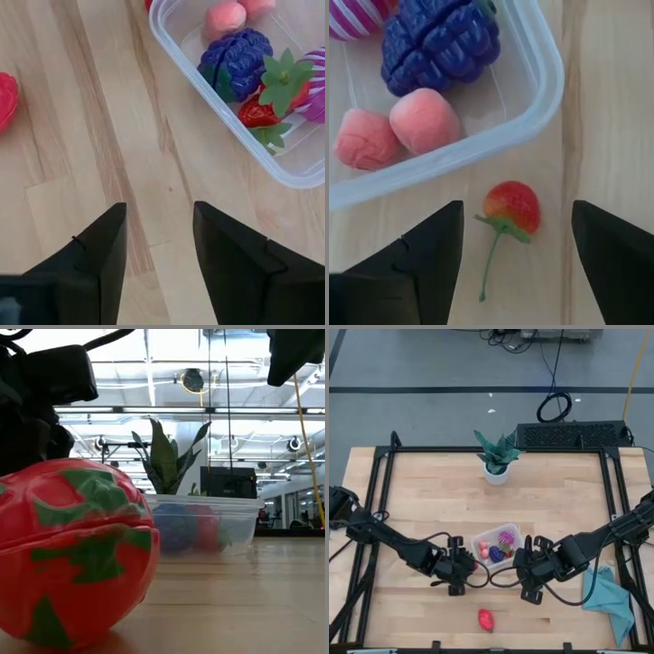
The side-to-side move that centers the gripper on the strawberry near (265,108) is 87 mm to the right.
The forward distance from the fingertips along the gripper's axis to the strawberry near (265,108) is 116 mm.
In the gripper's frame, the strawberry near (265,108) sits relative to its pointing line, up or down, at 19 mm up.
